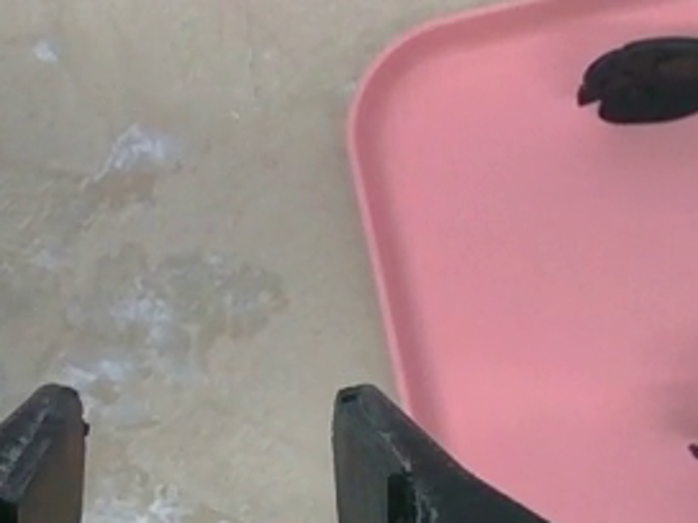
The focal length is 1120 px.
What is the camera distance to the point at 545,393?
0.295 m

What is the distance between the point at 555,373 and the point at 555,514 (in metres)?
0.036

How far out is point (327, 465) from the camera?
29.6 centimetres

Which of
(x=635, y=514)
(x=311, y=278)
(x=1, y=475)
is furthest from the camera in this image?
(x=311, y=278)

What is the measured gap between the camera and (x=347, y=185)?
1.041ft

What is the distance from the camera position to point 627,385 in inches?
11.57

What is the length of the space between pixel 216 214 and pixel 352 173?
0.041 meters

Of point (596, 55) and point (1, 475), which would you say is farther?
point (596, 55)

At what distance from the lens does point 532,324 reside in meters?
0.300

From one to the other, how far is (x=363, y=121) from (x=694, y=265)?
96mm

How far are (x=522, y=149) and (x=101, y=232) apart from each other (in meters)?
0.121

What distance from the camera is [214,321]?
0.310m

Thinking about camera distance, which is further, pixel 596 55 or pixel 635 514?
pixel 596 55

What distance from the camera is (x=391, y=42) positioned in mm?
328

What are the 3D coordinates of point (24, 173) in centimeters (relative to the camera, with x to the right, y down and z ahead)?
(-9.8, -2.7, 32.9)

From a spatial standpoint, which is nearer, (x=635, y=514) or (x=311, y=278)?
(x=635, y=514)

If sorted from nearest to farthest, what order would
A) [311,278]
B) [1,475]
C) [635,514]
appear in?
[1,475], [635,514], [311,278]

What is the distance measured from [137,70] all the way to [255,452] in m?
0.121

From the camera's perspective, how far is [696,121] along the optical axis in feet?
1.019

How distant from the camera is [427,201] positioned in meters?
0.312

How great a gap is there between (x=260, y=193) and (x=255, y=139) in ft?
0.054

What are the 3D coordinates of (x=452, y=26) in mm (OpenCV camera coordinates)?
(28, -65, 316)

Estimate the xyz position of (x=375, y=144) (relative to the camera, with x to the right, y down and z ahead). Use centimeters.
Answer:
(0.6, -3.3, 31.8)
